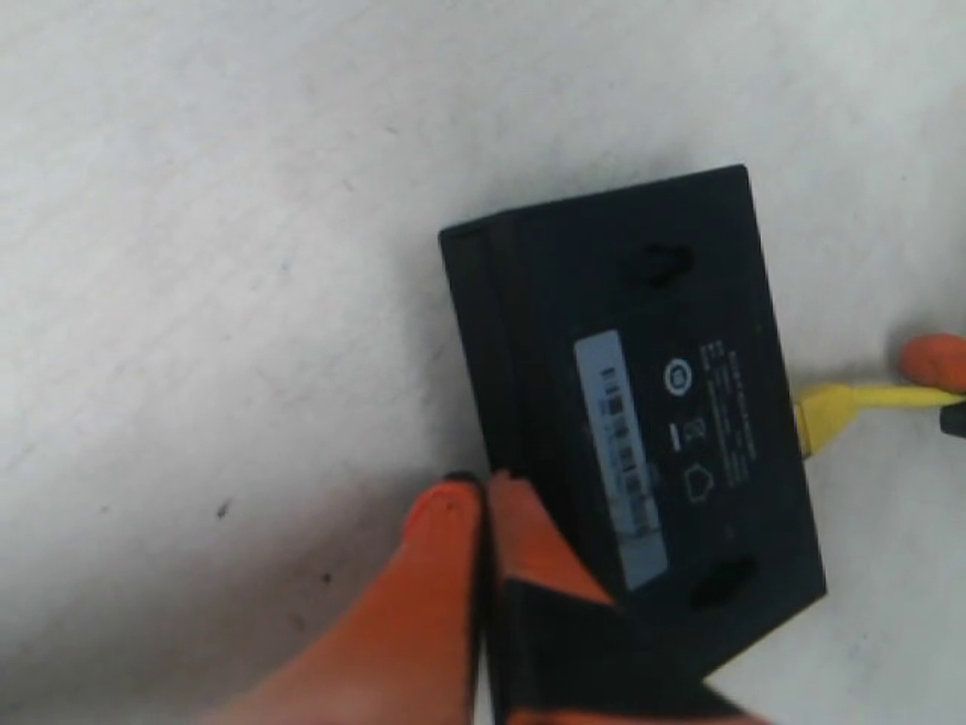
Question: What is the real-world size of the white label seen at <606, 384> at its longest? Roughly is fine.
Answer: About 4 centimetres

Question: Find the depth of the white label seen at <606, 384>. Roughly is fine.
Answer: About 12 centimetres

